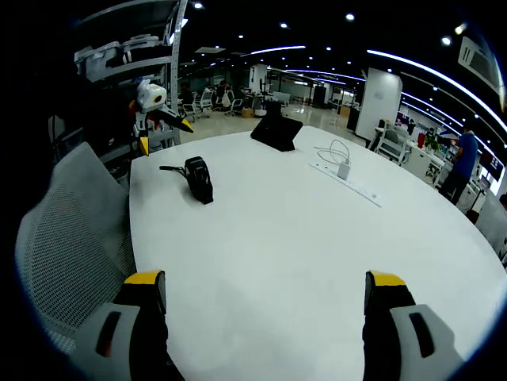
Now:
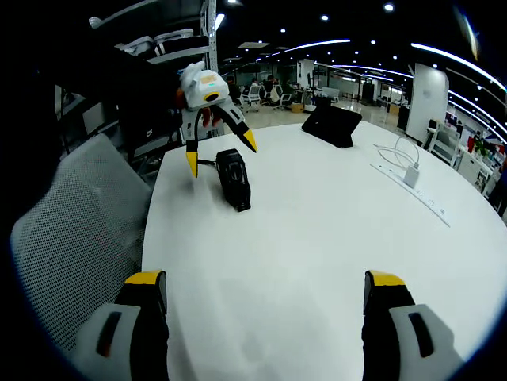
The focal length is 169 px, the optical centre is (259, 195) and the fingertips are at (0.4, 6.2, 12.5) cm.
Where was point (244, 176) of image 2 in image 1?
[207, 177]
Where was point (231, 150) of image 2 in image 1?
[196, 157]
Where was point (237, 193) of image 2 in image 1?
[203, 190]
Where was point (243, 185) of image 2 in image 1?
[207, 184]
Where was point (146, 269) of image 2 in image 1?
[143, 269]
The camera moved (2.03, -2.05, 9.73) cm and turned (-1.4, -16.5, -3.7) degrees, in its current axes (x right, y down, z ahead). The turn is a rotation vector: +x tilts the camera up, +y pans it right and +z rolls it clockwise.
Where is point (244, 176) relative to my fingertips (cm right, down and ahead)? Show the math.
Same point in image 1: (207, 177)
Lens distortion: too large to triangulate
Estimated depth ≈ 27.6 cm
Right of the camera = (x - centre x) * depth / focal length = (244 - 259) * 27.6 / 169 = -2.4 cm
Down from the camera = (y - centre y) * depth / focal length = (176 - 195) * 27.6 / 169 = -3.1 cm
From the fingertips = (right, down, depth) - fingertips = (-2.4, -3.1, 27.6) - (0.4, 6.2, 12.5) = (-2.8, -9.3, 15.1) cm
Would the fingertips close on that exact spot? no
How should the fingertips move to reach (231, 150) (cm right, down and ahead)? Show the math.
Same point in image 1: (196, 157)
Lens distortion: too large to triangulate
Estimated depth ≈ 28.7 cm
Right of the camera ≈ -4.9 cm
Down from the camera ≈ -7.9 cm
From the fingertips = (right, down, depth) - fingertips = (-4.9, -7.9, 28.7) - (0.4, 6.2, 12.5) = (-5.3, -14.1, 16.2) cm
Would the fingertips close on that exact spot? no
